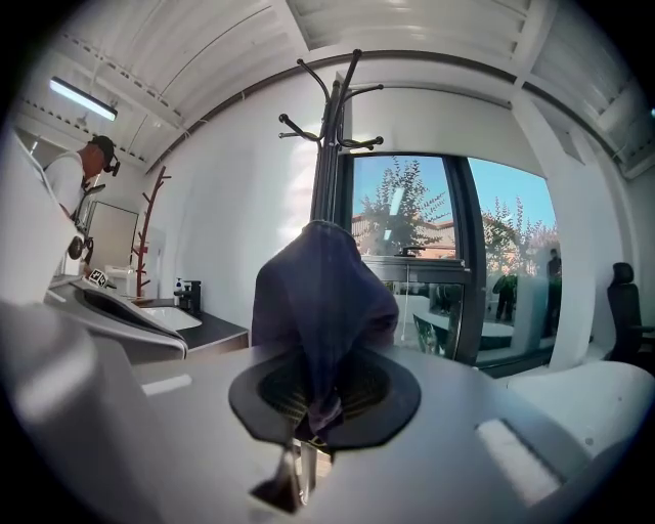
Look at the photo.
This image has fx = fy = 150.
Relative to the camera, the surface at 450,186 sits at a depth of 733mm.
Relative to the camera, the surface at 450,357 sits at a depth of 686mm.
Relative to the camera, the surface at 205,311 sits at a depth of 711mm.
